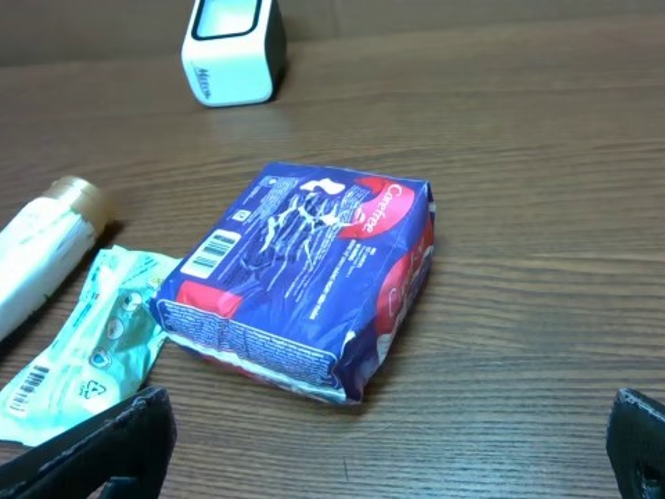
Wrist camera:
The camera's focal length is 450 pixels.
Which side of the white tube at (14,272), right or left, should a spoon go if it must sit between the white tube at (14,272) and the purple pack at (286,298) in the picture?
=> Right.
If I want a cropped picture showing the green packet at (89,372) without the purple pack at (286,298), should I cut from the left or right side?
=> Right.
